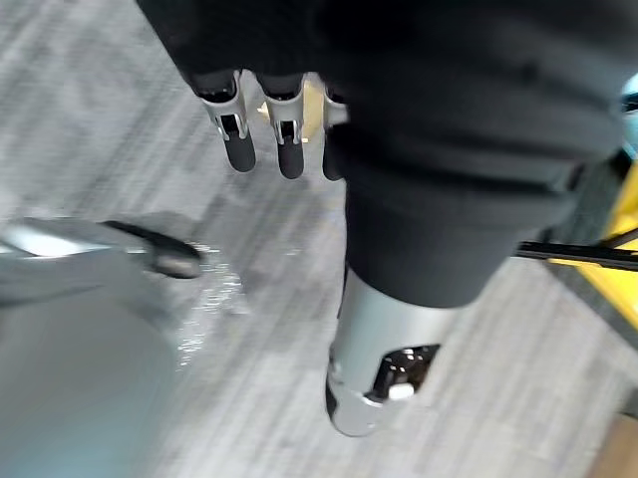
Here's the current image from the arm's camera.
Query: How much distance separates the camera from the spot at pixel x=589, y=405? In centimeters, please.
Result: Approximately 90 centimetres.
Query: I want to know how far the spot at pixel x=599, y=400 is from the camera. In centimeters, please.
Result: 91 centimetres, roughly.
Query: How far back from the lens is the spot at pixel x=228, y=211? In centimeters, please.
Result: Its depth is about 61 centimetres.
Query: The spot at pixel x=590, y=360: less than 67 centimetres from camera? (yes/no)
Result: No.
